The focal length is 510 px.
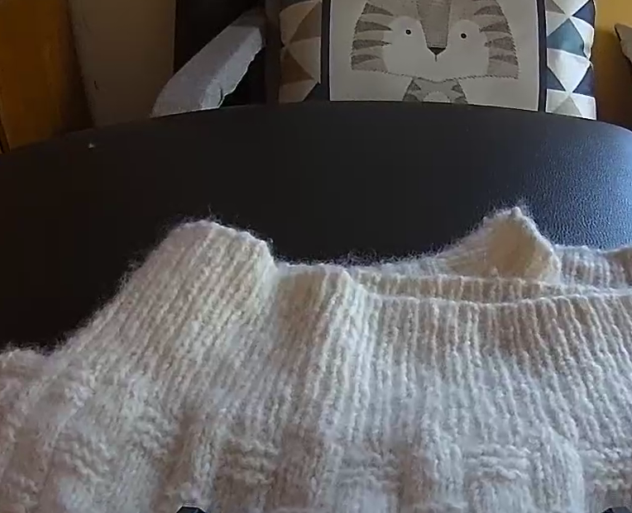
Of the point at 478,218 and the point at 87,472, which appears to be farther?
the point at 478,218

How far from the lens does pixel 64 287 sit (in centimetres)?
23.7

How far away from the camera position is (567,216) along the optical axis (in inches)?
9.99

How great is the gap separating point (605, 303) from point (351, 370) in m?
0.092

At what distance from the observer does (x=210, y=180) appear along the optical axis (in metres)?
0.304

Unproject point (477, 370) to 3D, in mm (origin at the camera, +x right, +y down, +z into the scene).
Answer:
(48, 33, 142)

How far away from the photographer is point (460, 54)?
27.39 inches

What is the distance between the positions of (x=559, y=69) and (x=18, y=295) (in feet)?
2.470

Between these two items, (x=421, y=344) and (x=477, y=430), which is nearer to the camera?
(x=477, y=430)

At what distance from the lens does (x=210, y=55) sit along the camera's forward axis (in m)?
0.624

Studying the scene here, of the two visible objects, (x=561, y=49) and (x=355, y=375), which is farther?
(x=561, y=49)

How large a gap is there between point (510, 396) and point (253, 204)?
182 millimetres

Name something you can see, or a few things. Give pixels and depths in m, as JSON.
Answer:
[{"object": "cream chunky-knit wool sweater", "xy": [408, 450], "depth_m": 0.119}]

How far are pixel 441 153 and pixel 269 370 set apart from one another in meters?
0.216

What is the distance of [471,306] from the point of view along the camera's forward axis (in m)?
0.162

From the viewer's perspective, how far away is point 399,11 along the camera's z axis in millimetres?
697

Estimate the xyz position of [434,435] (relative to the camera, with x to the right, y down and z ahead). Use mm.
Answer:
(30, 46, 122)

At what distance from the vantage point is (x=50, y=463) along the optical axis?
119 millimetres
